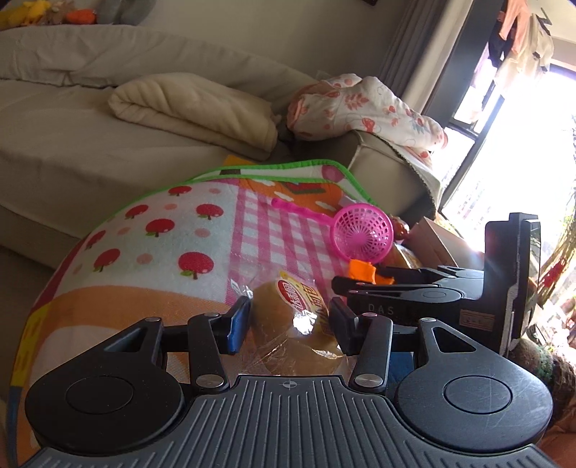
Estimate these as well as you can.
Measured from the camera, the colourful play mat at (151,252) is 218 mm away.
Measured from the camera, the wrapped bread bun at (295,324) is 119 mm away.
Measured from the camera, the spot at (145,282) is 189 mm away.
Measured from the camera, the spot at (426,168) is 550 mm away.
